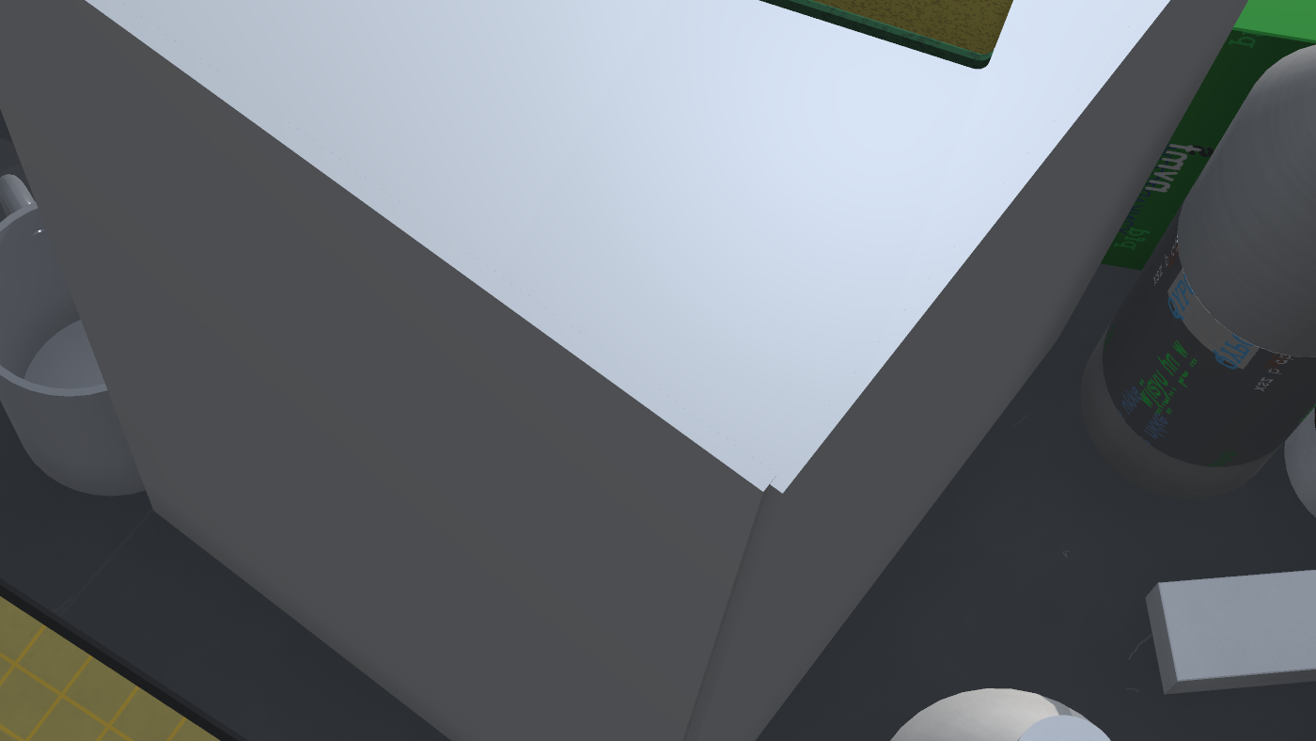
How much distance separates the camera from the point at (1001, 380), in cm? Reply in plain English.
Answer:
88.5 cm or so.
the camera and the point at (152, 511) more than 80 cm apart?
Answer:
yes
Tell me if the point at (1112, 220) is nearer to the camera than 60 cm.
Answer:
no
how far away is the point at (1128, 649) from the camera in this shot
(in cm) Reply in plain English.
Answer:
97.8 cm or so.
how far away is the point at (384, 69) from the camera in this shot
(in cm) Reply in plain English.
Answer:
54.6 cm or so.
How long would a straight line from the point at (1128, 649) to the point at (1156, 217) be, in cm? Reply in plain English.
Answer:
Somewhere around 18.4 cm.
Give the 3D distance separating the point at (1112, 220) and the point at (152, 511). (in cm) Reply in plain English.
Answer:
It comes to 40.8 cm.
